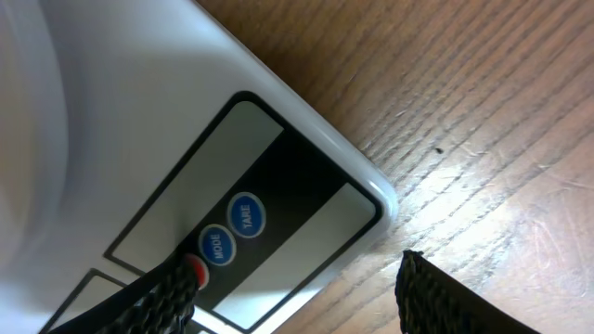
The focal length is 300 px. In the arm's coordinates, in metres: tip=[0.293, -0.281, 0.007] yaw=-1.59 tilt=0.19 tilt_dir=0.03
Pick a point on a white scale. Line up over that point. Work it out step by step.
White scale: pixel (165, 147)
Going straight down, the gripper lands at: (296, 272)
Offset right in the image ≈ -0.035 m
Offset up in the image ≈ 0.041 m
Image right, in the arm's axes = (cos(yaw), sin(yaw)) = (cos(-1.59), sin(-1.59)) = (-0.019, -1.000)
Image up, in the arm's axes = (-sin(yaw), cos(yaw)) = (1.000, -0.019)
Move = offset right × image right + offset up × image up = -0.035 × (-0.019, -1.000) + 0.041 × (1.000, -0.019) = (0.042, 0.034) m
Goal = tip + move = (0.293, -0.281) + (0.042, 0.034) = (0.335, -0.247) m
Length of the move = √(0.042² + 0.034²) = 0.054 m
Lined up to begin with (within 0.02 m)? 0.054 ≥ 0.02, so no
